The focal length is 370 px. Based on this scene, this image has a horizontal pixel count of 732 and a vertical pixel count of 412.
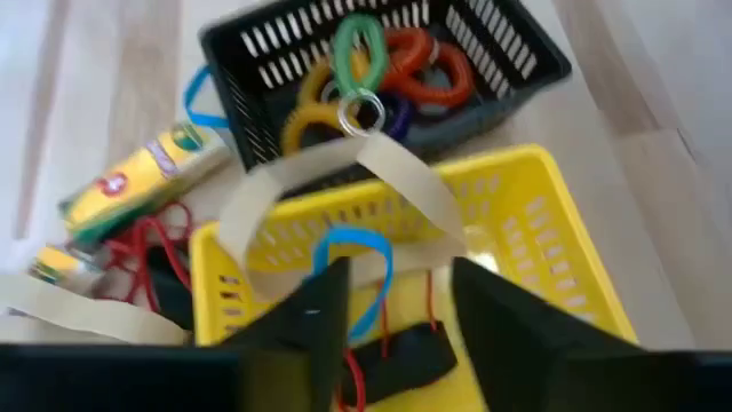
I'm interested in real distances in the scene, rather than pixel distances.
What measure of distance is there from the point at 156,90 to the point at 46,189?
0.093 metres

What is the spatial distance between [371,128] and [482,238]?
8.4cm

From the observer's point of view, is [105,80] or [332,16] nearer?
[332,16]

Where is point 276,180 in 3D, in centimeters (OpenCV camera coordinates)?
(-3.9, -1.2, 16.1)

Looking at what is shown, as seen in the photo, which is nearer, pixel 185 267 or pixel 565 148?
pixel 185 267

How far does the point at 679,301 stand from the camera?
0.593 feet

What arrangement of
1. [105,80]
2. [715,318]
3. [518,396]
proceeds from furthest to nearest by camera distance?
[105,80] > [715,318] > [518,396]

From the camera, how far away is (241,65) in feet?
0.702

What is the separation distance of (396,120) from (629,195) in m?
0.135

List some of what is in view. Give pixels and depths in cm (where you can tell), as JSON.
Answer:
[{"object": "yellow tray", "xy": [538, 239], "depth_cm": 16.4}, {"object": "mesh tray", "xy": [492, 63]}, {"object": "tan paper strip", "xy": [408, 181], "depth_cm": 15.0}, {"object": "metal ring", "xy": [360, 111]}]

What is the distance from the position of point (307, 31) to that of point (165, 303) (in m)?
0.168

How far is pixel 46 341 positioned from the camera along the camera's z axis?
171 millimetres

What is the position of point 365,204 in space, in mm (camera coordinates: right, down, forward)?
(0, -1, 160)

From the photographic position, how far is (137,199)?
20.4cm

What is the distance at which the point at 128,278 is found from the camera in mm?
205

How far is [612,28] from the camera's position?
240 millimetres

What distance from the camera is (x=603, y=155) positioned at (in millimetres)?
210

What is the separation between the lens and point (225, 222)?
151 mm
